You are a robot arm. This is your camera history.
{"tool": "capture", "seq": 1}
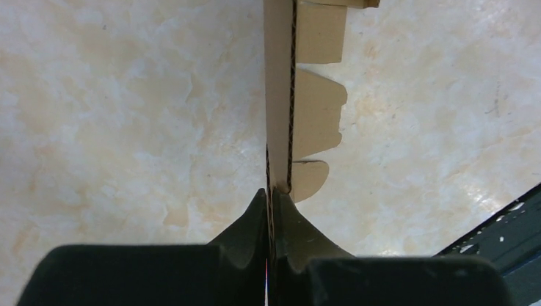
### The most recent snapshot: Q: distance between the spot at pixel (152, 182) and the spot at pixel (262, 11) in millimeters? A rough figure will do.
about 207 mm

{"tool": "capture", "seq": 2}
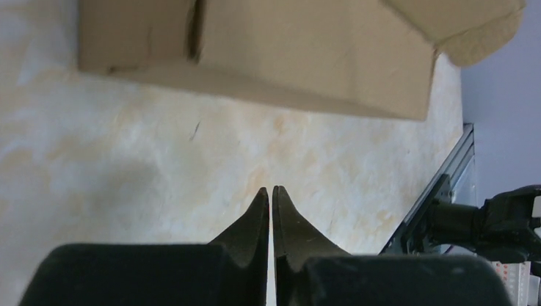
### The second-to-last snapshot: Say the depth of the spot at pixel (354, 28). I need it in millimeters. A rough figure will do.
about 256 mm

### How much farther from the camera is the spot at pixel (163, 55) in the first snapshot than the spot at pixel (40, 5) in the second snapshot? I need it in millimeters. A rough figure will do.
151 mm

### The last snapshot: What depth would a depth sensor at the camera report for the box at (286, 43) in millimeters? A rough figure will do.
about 107 mm

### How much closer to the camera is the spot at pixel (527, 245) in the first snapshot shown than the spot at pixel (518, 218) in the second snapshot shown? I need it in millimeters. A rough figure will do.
61 mm

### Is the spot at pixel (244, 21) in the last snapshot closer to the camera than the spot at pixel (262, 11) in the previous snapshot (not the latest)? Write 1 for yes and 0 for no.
1

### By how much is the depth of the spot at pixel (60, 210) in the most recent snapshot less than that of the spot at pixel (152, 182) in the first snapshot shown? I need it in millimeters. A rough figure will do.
199 mm

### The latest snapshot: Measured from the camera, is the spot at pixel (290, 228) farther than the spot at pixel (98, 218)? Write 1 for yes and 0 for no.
0

